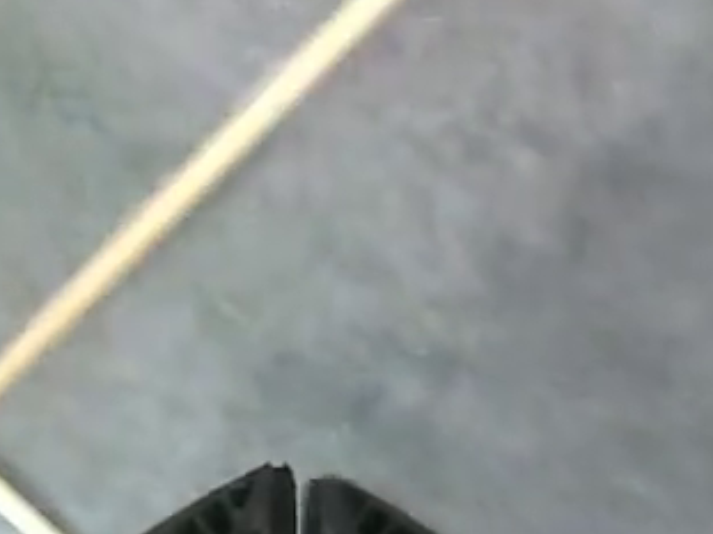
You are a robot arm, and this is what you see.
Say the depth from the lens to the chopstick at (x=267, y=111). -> about 240 millimetres
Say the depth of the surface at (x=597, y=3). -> about 250 millimetres
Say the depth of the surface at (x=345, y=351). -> about 245 millimetres
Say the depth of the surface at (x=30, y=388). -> about 245 millimetres
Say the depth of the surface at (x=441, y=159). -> about 248 millimetres
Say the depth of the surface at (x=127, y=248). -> about 244 millimetres
